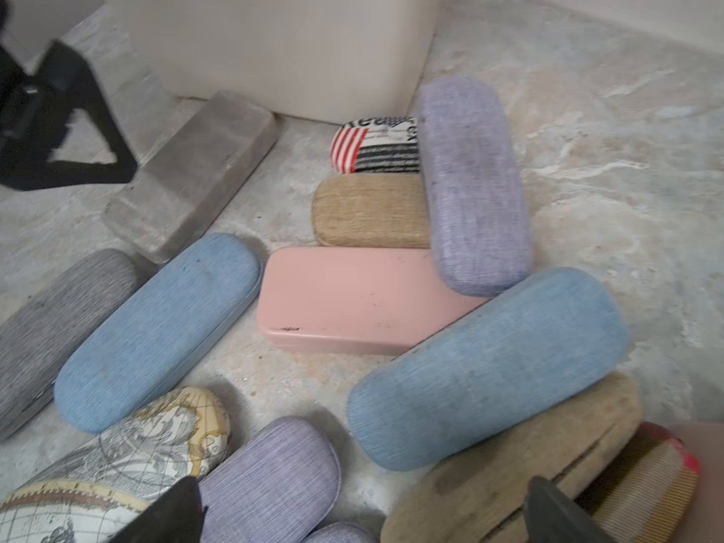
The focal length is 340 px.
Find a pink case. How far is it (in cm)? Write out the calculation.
Location: (344, 298)
Edge pixels: (371, 353), (373, 248)
Size in pixels = √((373 − 371)² + (353 − 248)²) = 105 px
Real size ≈ 7.1 cm
Depth = focal length × real size / size in pixels = 340 × 7.1 / 105 = 23.0 cm
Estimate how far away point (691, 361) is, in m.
0.232
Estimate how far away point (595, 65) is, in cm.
34.3
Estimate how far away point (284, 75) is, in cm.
30.1
